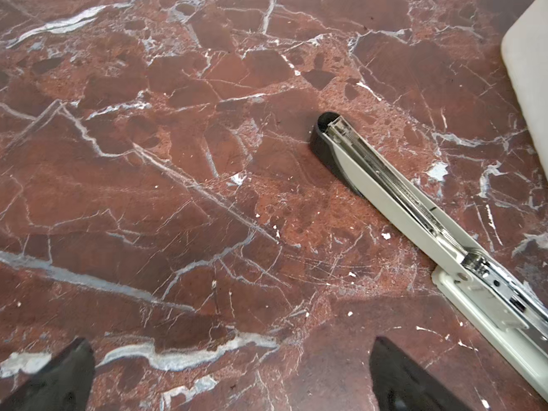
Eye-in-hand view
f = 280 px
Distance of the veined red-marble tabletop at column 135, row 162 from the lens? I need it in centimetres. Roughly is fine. around 22 cm
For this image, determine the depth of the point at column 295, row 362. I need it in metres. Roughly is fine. around 0.20 m
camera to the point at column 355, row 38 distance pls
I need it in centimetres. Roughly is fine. around 30 cm
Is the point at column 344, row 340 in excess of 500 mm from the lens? nope
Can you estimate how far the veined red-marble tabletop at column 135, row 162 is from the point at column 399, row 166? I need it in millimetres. around 224 mm
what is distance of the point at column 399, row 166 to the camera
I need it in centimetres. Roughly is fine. around 26 cm
